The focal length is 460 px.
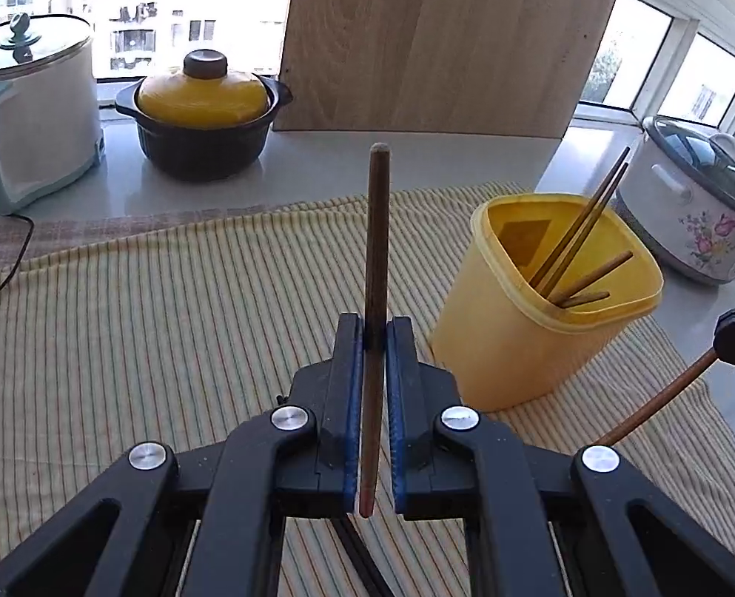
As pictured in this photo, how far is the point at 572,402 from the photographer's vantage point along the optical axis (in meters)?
0.378

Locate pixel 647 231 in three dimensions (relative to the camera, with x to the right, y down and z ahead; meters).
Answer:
(0.396, -0.079, 0.555)

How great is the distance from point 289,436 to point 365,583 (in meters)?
0.233

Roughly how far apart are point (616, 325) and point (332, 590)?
0.247 meters

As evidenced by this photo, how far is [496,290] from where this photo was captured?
27.4 cm

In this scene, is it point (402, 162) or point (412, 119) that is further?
point (412, 119)

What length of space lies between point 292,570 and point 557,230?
0.321 metres

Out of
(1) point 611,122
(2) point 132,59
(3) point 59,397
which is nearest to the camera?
(3) point 59,397

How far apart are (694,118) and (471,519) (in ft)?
5.482

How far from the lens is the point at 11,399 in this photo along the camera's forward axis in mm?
253

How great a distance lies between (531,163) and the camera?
2.209ft

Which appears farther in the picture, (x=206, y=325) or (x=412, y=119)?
(x=412, y=119)

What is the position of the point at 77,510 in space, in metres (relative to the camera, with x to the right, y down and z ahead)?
(-0.045, 0.036, 0.056)

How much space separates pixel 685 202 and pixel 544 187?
0.716ft

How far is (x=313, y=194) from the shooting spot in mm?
491

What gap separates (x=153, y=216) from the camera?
16.00 inches

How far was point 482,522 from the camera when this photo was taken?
0.207 feet

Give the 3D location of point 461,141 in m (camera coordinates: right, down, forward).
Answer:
(0.145, -0.237, 0.659)

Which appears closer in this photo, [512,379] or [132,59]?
[512,379]

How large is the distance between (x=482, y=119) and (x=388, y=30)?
0.776ft

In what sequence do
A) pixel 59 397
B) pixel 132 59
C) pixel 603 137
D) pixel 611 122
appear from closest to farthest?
pixel 59 397, pixel 132 59, pixel 603 137, pixel 611 122

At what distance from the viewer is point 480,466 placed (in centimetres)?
7.2

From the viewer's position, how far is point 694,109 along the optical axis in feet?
3.735
